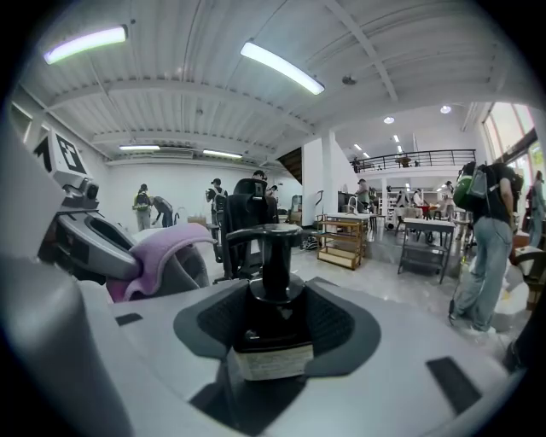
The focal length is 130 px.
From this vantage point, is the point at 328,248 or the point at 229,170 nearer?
the point at 328,248

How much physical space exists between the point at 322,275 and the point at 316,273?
9.0 cm

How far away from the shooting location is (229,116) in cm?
230.1

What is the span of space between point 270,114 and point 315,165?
1.889 m

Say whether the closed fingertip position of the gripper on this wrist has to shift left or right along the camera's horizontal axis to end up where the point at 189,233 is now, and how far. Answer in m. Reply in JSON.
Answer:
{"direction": "left", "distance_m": 0.088}

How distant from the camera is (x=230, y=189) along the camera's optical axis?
185.54 inches

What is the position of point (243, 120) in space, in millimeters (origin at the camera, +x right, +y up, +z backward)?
(-759, 2297, -2517)

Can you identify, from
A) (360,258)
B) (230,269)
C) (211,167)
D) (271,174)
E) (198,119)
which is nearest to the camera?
(230,269)

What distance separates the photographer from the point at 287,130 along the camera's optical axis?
2968 mm

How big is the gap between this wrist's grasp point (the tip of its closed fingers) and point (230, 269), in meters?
1.042

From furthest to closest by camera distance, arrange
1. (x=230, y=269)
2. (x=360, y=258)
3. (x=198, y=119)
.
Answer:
(x=198, y=119)
(x=360, y=258)
(x=230, y=269)

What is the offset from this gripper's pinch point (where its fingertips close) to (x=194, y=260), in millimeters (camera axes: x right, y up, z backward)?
(-102, -2, -44)

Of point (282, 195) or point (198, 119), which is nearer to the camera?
point (198, 119)

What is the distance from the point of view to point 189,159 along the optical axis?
365.7 cm

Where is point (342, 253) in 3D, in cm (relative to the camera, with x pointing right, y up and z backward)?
(115.0, -58.1, -206.0)

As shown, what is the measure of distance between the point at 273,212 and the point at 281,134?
303.3 cm

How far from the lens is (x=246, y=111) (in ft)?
7.215

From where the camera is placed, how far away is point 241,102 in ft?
5.761

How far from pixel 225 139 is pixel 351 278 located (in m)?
4.328

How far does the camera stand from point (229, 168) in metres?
4.553

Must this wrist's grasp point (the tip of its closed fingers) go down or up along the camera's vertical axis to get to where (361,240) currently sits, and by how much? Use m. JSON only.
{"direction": "down", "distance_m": 0.266}

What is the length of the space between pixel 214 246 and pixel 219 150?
3509 mm

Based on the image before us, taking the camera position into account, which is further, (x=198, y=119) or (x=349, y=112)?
(x=198, y=119)

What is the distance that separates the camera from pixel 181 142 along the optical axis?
3.020 meters

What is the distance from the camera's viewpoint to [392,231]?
2670mm

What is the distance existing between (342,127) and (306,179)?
1.578 metres

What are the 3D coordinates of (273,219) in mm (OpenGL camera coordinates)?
(-27, -2, -1246)
